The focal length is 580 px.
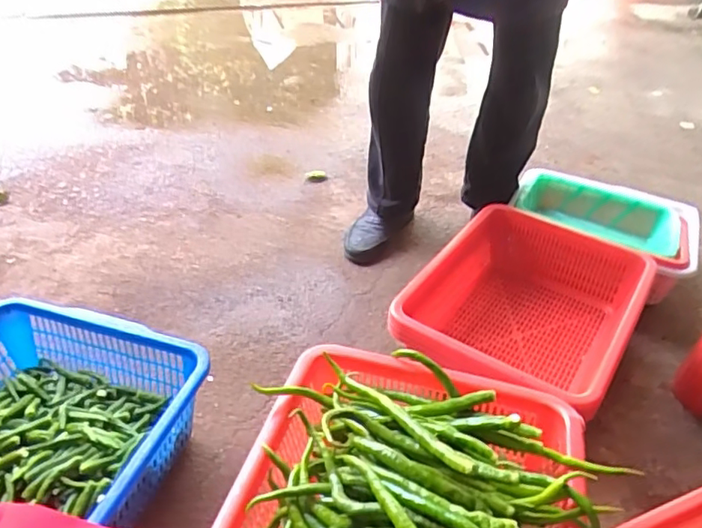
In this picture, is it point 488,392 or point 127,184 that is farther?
point 127,184

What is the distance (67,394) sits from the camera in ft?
2.97

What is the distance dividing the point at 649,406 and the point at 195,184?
1199 millimetres

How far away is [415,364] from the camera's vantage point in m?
0.73

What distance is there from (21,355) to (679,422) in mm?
1115

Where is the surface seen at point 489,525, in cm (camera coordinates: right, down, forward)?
(12.0, 22.5, 49.7)

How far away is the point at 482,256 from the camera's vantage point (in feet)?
3.99

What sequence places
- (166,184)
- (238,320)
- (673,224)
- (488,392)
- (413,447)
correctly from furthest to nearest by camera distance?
(166,184), (673,224), (238,320), (488,392), (413,447)

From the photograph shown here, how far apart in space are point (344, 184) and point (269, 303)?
0.49 m

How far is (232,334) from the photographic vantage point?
3.764 feet

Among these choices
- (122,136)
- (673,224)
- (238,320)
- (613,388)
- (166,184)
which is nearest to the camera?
(613,388)

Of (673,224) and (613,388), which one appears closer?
(613,388)

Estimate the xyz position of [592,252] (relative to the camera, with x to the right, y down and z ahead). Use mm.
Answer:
(495, -24, 1178)

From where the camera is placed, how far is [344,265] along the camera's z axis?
1339mm

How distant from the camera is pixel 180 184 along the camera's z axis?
1570 millimetres

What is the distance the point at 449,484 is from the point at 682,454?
601 millimetres

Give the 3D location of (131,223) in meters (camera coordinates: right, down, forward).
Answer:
(-0.543, -0.101, 1.442)

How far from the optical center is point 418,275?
3.402ft

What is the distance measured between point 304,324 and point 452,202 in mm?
613

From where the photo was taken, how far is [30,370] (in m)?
0.94

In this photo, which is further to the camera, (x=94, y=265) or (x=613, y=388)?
(x=94, y=265)

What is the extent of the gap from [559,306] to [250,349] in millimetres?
627

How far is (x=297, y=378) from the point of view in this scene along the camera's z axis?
0.72 m
